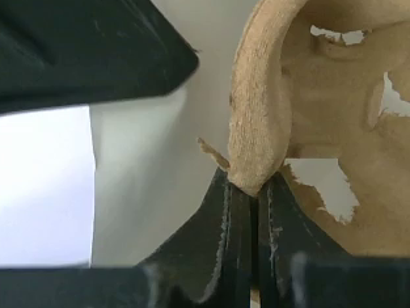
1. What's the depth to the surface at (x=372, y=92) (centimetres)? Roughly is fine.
Roughly 16 centimetres
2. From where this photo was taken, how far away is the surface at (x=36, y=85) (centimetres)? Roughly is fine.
Roughly 11 centimetres
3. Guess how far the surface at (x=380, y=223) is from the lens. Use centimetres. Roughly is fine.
Roughly 17 centimetres
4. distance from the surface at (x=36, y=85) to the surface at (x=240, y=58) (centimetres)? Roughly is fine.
Roughly 4 centimetres
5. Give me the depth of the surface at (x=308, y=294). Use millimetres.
Roughly 34 millimetres
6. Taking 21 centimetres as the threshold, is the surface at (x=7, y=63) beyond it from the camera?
No
